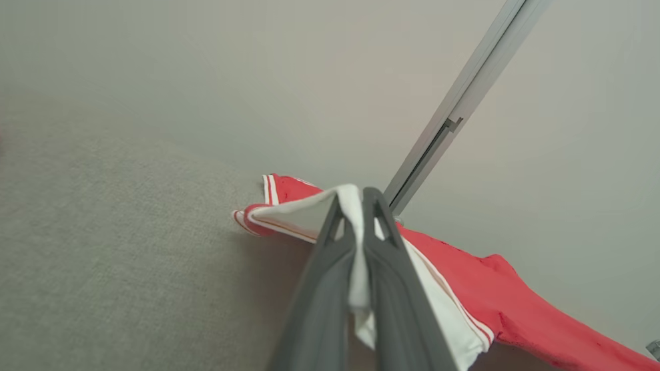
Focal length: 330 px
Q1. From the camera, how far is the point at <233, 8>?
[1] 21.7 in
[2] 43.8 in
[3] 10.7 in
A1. 1

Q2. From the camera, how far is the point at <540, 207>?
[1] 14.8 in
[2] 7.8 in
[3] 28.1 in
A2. 3

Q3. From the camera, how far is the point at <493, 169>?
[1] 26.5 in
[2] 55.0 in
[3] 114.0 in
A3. 1

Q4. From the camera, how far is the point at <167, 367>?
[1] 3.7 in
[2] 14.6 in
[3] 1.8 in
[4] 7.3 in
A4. 4

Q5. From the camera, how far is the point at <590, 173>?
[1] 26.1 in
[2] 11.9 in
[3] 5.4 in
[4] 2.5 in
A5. 1

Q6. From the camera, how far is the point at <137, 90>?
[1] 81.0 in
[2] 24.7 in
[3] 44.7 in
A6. 2

